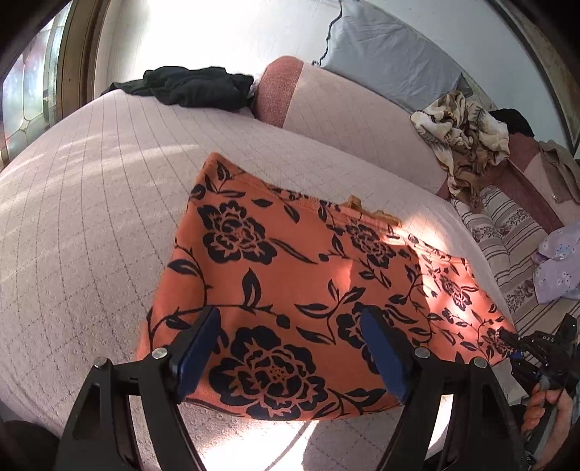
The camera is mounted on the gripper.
Operator: Which sits in front relative to the camera, the black garment seen at <192, 87> or the beige patterned cloth seen at <464, 134>?
Robot: The black garment
Operator: Judging from the image, how far is the pink bolster seen at <344, 109> from the beige patterned cloth seen at <464, 134>?
Robot: 58.2 cm
Operator: Range to point <130, 189>?
Robot: 22.3 cm
Operator: Estimate the distance between the camera and the pink bolster seen at <344, 109>.
Robot: 54.5 cm
